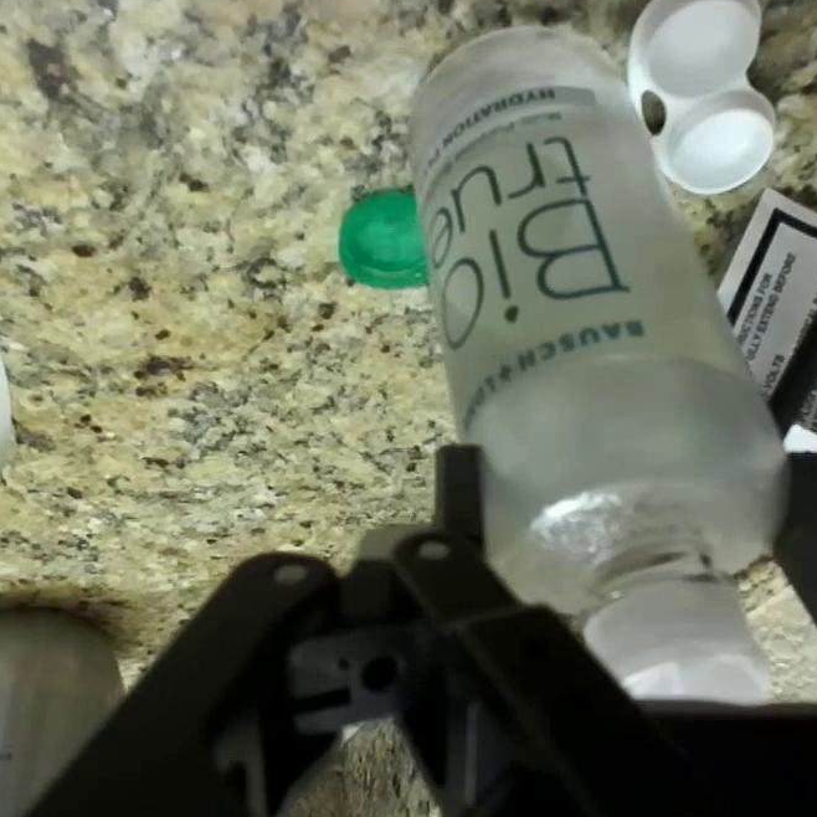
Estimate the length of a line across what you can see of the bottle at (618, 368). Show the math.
True span ≈ 5.4 cm
Opposite edges: (452, 409), (734, 340)
Apparent span = √((734 - 452)² + (409 - 340)²) = 290 px
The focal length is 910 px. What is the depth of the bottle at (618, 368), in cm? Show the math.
Distance = focal length · true span / apparent span = 910 · 5.4 / 290 = 16.9 cm
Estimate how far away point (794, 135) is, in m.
0.254
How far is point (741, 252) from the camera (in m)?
0.262
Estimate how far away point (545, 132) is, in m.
0.193
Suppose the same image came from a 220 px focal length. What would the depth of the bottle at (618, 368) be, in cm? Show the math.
Distance = focal length · true span / apparent span = 220 · 5.4 / 290 = 4.1 cm
